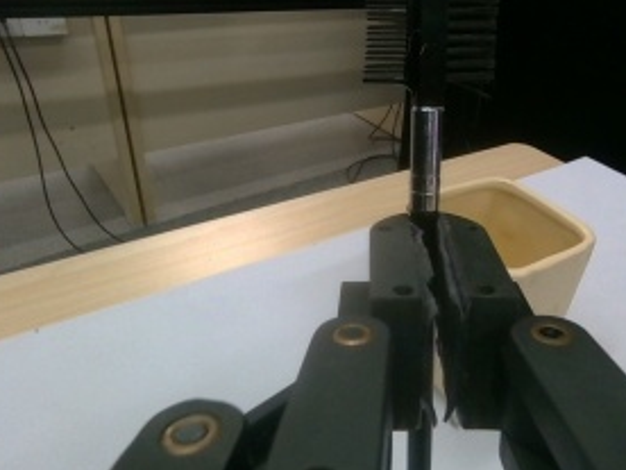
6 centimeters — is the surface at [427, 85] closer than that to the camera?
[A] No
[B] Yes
A

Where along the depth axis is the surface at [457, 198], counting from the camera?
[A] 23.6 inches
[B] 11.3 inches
B

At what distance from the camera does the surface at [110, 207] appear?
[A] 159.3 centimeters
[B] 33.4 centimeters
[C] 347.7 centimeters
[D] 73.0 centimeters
A

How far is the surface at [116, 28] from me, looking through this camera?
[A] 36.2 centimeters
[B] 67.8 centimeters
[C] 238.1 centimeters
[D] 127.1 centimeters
D

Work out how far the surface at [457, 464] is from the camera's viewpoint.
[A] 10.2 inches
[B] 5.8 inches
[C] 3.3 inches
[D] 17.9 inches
A

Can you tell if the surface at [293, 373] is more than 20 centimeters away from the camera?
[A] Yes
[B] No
A

